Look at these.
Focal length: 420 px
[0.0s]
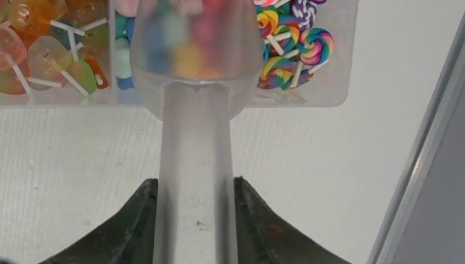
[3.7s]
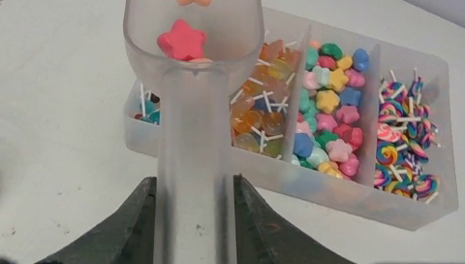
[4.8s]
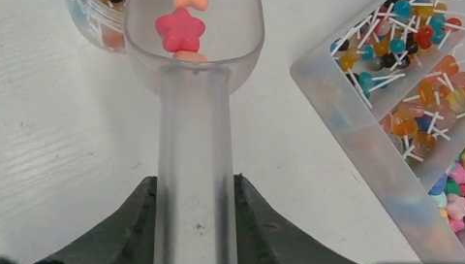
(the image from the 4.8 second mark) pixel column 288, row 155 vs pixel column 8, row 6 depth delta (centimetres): 7.3
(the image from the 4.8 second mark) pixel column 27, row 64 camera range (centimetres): 29.2
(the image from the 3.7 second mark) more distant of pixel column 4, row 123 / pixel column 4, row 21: pixel column 4, row 21
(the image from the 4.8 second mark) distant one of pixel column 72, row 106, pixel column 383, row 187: pixel column 383, row 187
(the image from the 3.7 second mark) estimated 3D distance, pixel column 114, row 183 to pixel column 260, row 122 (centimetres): 14.5
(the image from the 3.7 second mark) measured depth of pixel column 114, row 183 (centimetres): 36.4
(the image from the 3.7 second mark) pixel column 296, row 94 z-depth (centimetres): 39.5
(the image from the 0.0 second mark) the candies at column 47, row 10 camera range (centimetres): 22.1
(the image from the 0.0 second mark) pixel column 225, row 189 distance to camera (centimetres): 12.9
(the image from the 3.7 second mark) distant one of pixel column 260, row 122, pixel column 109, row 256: pixel column 260, row 122
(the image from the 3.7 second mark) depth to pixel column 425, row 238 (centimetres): 40.0
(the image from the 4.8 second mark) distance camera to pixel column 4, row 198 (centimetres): 27.2
